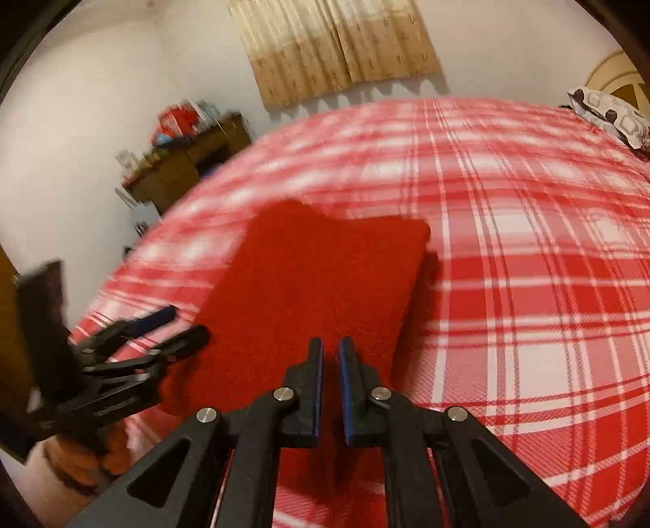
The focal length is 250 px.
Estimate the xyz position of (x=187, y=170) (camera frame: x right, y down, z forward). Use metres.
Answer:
(-1.036, -0.810, 1.510)

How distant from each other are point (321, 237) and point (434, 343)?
121 millimetres

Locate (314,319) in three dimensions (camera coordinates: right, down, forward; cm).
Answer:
(-0.8, 2.3, 14.6)

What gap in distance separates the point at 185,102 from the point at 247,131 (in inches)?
28.48

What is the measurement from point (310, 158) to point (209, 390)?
0.528 metres

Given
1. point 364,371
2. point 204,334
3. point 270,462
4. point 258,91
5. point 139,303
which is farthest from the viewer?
point 258,91

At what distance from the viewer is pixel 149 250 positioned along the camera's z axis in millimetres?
469

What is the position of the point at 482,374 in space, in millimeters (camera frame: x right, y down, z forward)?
(103, 63, 133)

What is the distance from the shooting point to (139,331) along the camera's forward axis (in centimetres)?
17.2

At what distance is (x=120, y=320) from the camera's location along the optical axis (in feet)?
0.530

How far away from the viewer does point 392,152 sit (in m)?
0.421

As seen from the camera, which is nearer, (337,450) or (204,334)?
(337,450)

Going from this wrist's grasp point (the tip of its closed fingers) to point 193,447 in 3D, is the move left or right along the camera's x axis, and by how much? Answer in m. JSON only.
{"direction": "left", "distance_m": 0.038}

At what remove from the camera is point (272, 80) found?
1.565 meters

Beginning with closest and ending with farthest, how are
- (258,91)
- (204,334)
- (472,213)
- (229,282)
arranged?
(204,334) < (229,282) < (472,213) < (258,91)

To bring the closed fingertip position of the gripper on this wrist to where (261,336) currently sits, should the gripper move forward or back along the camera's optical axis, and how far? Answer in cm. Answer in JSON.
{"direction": "forward", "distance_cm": 2.2}

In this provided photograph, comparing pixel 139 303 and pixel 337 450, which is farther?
pixel 139 303

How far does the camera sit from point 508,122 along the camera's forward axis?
1.451ft

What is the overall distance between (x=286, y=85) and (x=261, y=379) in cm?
223.4

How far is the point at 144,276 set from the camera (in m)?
0.397

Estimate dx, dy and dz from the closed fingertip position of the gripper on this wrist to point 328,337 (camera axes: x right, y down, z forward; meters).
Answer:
(0.000, -0.005, 0.004)

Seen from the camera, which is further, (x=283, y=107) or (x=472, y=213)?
(x=283, y=107)

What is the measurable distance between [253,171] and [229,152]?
165.7cm

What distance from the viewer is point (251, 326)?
159mm

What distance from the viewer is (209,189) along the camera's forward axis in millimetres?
617

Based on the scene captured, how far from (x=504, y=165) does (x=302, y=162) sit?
1.371 ft

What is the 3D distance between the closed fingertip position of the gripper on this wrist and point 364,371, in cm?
3.8
